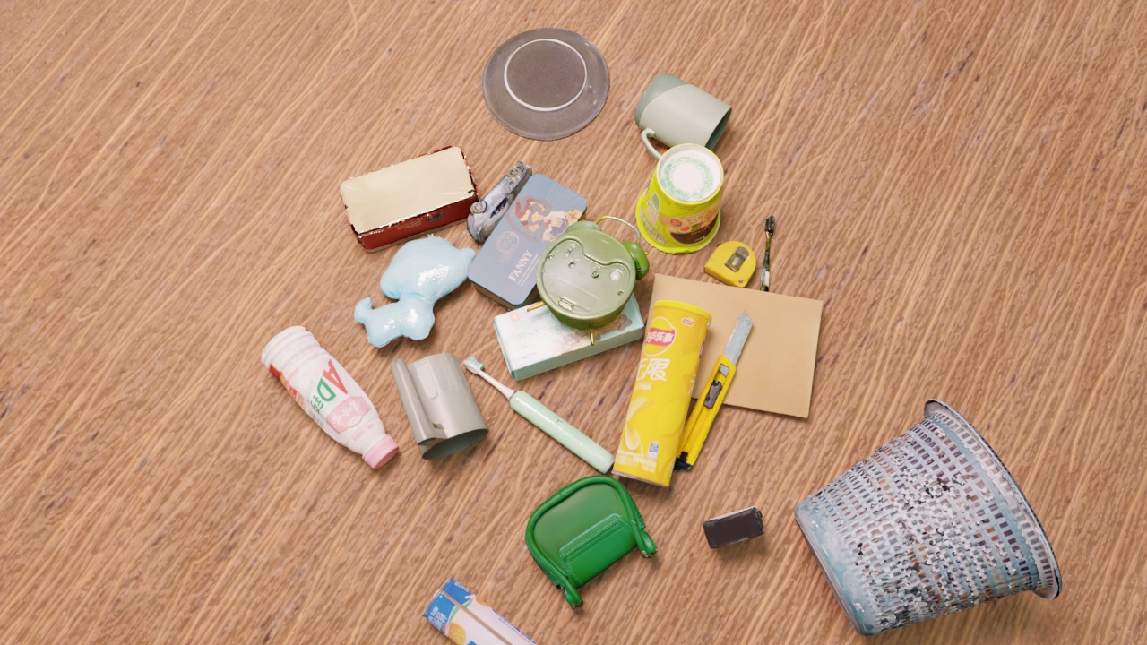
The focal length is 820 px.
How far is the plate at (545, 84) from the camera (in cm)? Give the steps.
Opposite edges: (480, 82), (609, 82)
Physical span across the view ≈ 17.8 cm
Apparent span = 609 - 480 = 129 px
Distance from the camera = focal length · physical span / apparent span = 820 · 17.8 / 129 = 113.1 cm
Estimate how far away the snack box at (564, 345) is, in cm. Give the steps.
Opposite edges: (501, 350), (638, 304)
Physical span across the view ≈ 17.9 cm
Apparent span = √((638 - 501)² + (350 - 304)²) = 145 px
Distance from the camera = focal length · physical span / apparent span = 820 · 17.9 / 145 = 101.2 cm
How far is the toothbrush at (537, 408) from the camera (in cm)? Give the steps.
Opposite edges: (463, 361), (611, 467)
Physical span across the view ≈ 22.1 cm
Apparent span = √((611 - 463)² + (467 - 361)²) = 182 px
Distance from the camera = focal length · physical span / apparent span = 820 · 22.1 / 182 = 99.6 cm
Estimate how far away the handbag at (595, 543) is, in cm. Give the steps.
Opposite edges: (539, 567), (633, 500)
Physical span across the view ≈ 13.2 cm
Apparent span = √((633 - 539)² + (567 - 500)²) = 115 px
Distance from the camera = focal length · physical span / apparent span = 820 · 13.2 / 115 = 94.1 cm
